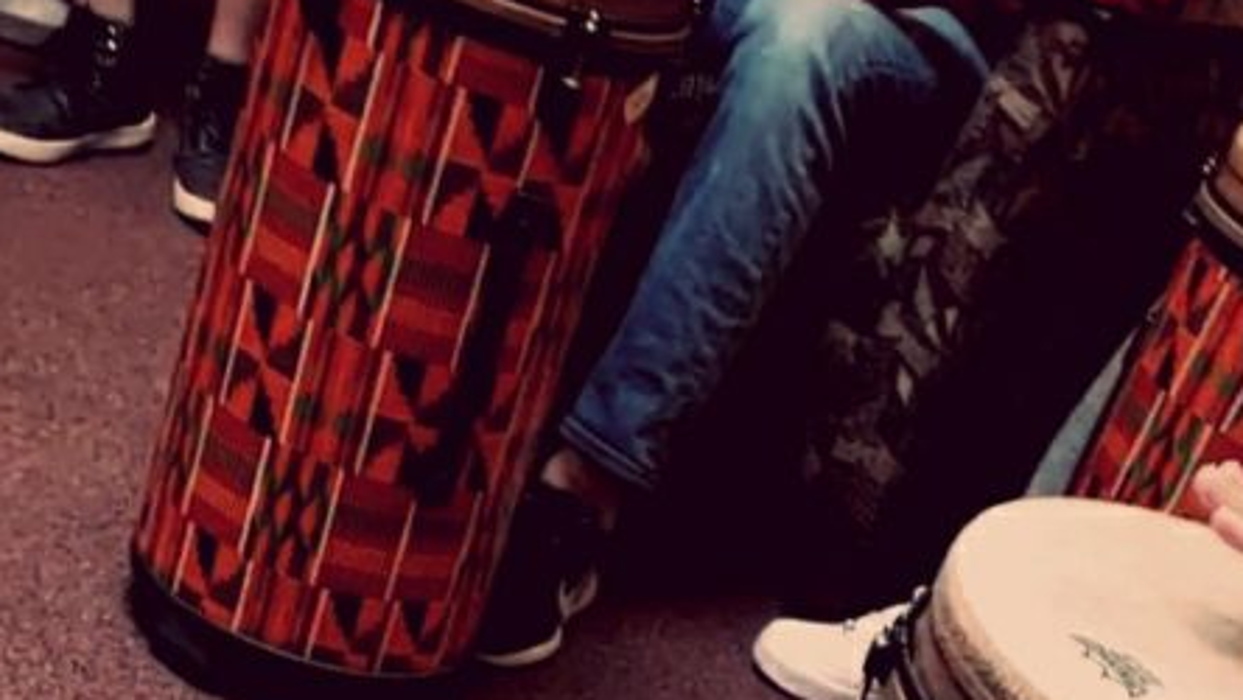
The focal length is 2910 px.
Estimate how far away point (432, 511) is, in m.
2.10
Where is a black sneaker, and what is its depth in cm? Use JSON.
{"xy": [71, 99], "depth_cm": 280.4}
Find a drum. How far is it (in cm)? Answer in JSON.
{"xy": [401, 250], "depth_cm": 200.0}
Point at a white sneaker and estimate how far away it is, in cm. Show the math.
Location: (818, 656)
Endpoints: (754, 670), (902, 614)
Span in the image = √((902 - 754)² + (670 - 614)²) = 158 px
True span ≈ 13.1 cm
Depth = focal length × true span / span in the image = 2910 × 13.1 / 158 = 241.3 cm
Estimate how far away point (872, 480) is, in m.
2.48
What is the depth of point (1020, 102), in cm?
233.7
